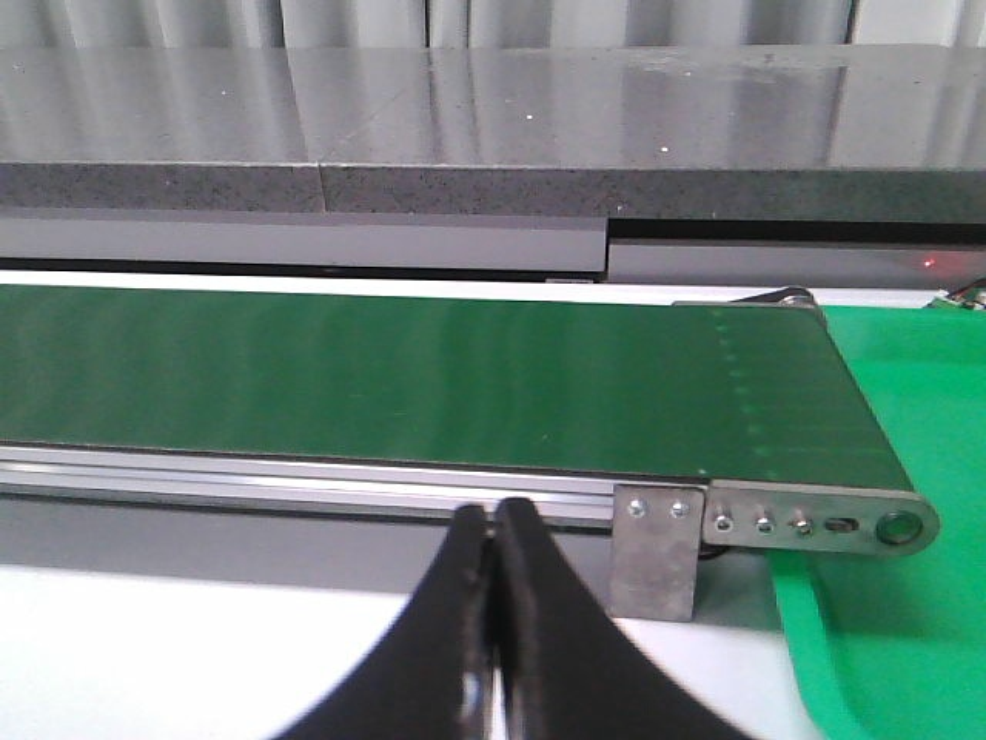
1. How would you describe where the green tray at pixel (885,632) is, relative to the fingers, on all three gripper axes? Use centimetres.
right by 15.3, then down by 13.9, then forward by 14.8
